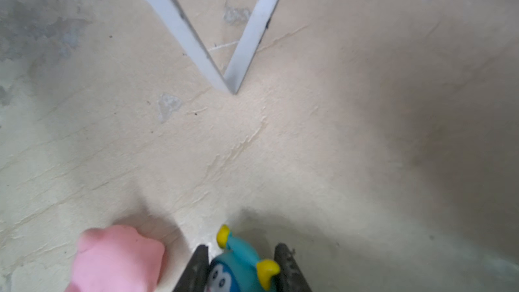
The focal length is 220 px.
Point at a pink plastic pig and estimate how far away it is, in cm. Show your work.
Position in the image: (116, 267)
Edge pixels: (73, 262), (156, 285)
Size in the image = √((156 − 73)² + (285 − 262)²) = 86 px
Actual size ≈ 4.0 cm
Depth = focal length × actual size ÷ size in the image = 220 × 4.0 ÷ 86 = 10.2 cm
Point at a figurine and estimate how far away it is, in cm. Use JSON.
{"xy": [239, 291], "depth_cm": 7.6}
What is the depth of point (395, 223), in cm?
9.7
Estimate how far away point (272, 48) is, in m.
0.13
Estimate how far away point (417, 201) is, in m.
0.10
